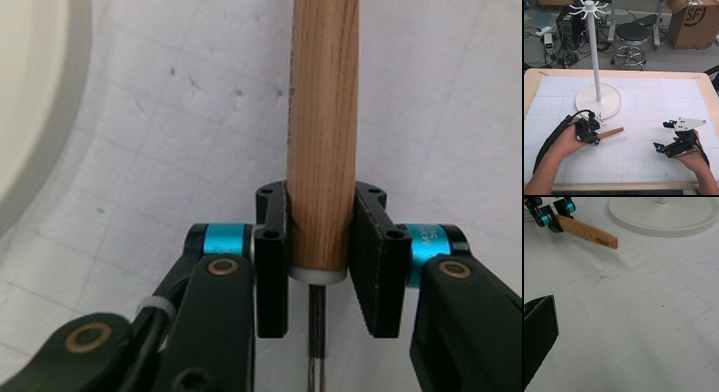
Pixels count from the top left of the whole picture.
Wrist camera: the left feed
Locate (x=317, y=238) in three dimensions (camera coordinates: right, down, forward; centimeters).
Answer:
(1.3, 1.0, 8.0)

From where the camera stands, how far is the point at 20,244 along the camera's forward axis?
0.423 feet

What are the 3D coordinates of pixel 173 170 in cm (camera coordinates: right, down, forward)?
(-3.0, -0.9, 12.7)

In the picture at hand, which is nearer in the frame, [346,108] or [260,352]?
[346,108]

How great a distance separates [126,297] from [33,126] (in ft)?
0.212

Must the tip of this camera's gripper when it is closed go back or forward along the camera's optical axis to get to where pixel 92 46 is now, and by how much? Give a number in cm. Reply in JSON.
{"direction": "forward", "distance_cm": 1.8}

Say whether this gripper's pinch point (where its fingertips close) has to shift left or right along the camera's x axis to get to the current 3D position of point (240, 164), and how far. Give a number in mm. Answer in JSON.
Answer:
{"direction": "left", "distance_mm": 24}

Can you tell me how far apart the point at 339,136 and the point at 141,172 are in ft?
0.255

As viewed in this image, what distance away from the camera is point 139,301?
0.126 meters

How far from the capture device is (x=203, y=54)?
0.128 metres

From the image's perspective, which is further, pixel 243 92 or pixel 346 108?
pixel 243 92

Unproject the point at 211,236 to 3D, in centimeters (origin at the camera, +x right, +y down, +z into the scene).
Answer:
(-1.1, 0.9, 7.7)

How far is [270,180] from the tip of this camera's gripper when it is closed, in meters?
0.022

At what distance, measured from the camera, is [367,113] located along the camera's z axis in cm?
12.4

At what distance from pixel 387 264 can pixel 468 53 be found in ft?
0.328

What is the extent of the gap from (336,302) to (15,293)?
11.2cm

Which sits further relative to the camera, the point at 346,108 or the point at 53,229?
the point at 53,229

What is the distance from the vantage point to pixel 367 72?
12.4cm

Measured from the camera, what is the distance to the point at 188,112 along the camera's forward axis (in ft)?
0.419

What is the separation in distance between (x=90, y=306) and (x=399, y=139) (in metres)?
0.123

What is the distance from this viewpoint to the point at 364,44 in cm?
12.5

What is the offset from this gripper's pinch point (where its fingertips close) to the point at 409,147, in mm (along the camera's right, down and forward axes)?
(36, -25, 10)

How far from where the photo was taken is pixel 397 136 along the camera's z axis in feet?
0.402

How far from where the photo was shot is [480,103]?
4.78 inches

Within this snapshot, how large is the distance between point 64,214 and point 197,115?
0.059 m
